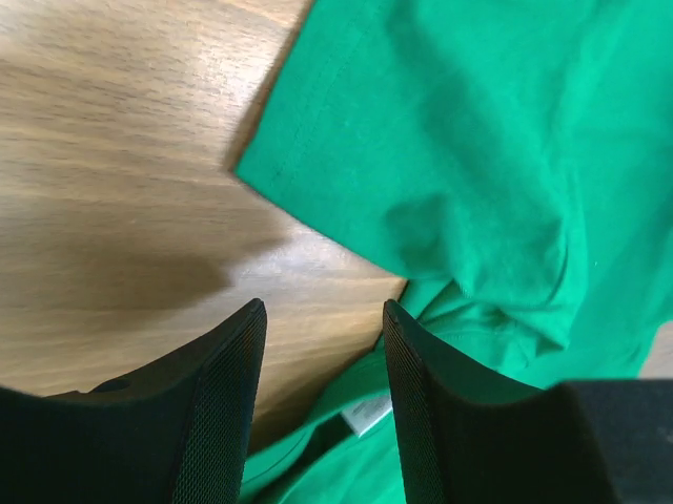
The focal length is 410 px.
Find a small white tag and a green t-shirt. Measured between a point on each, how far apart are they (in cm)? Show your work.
Small white tag: at (363, 415), depth ≈ 19.2 cm
Green t-shirt: at (480, 144), depth ≈ 17.8 cm
Difference across the image ≈ 13.3 cm
Depth difference = 19.2 - 17.8 = 1.4 cm
Total distance = √(difference across the image² + depth difference²) = √(13.3² + 1.4²) = 13.4 cm
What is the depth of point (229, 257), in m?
0.153
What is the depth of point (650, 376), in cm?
55.3
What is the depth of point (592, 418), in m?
0.032
